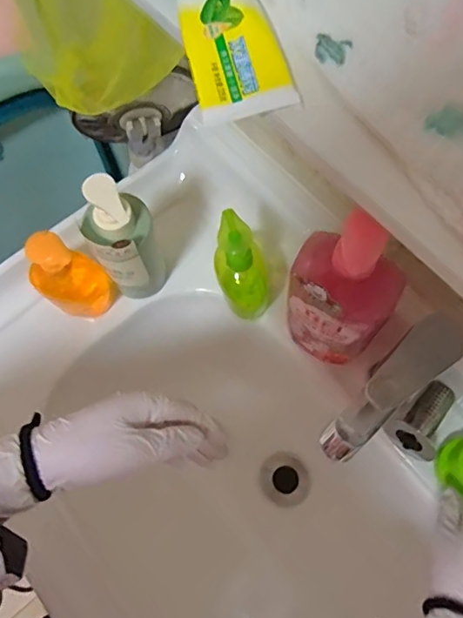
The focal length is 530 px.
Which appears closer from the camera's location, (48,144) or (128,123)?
(128,123)

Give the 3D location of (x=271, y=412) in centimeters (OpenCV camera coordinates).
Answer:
(5.3, 13.7, 71.9)

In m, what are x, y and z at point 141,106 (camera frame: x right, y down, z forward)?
(-0.110, -0.247, 0.630)

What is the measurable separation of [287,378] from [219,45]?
0.474 m

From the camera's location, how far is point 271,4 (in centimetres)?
33.5

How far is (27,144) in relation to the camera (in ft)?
3.288

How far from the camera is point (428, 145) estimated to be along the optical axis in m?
0.280

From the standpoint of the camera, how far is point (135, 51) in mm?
541

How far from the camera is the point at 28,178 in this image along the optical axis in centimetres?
108.1

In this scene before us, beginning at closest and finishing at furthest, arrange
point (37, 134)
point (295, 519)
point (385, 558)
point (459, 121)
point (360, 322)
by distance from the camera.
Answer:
1. point (459, 121)
2. point (360, 322)
3. point (385, 558)
4. point (295, 519)
5. point (37, 134)

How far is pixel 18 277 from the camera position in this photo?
0.647 m

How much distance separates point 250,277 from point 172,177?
0.184 metres

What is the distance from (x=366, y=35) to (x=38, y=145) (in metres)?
0.869

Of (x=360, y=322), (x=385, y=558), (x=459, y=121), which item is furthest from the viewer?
(x=385, y=558)

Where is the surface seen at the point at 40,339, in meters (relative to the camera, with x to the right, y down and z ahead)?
(-0.237, 0.036, 0.664)

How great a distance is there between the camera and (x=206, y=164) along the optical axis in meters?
0.692

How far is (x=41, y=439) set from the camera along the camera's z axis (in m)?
0.371

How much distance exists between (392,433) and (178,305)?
294mm

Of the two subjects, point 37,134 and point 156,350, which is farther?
point 37,134

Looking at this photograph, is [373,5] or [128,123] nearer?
[373,5]

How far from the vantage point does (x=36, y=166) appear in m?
1.060

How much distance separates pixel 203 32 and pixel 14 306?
0.450 metres

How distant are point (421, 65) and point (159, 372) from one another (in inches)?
20.15
